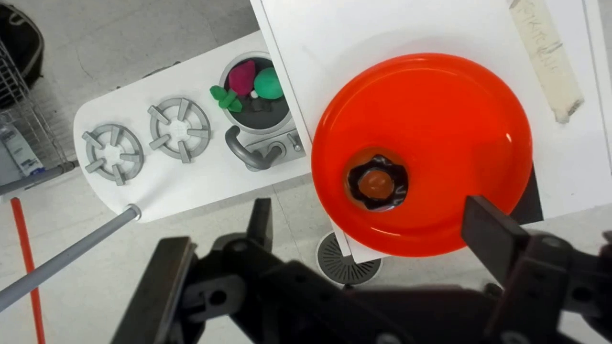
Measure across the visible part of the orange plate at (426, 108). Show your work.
Actual size ≈ 18.3 cm
Edge pixels: (332, 218), (509, 88)
Apparent size = √((509 − 332)² + (218 − 88)²) = 220 px
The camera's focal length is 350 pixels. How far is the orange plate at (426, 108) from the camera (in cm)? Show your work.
Depth = focal length × actual size ÷ apparent size = 350 × 18.3 ÷ 220 = 29.1 cm
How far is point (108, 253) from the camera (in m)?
1.41
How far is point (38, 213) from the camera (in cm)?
140.1
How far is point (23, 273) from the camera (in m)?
1.49
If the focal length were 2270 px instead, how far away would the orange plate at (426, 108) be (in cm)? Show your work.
Depth = focal length × actual size ÷ apparent size = 2270 × 18.3 ÷ 220 = 188.8 cm
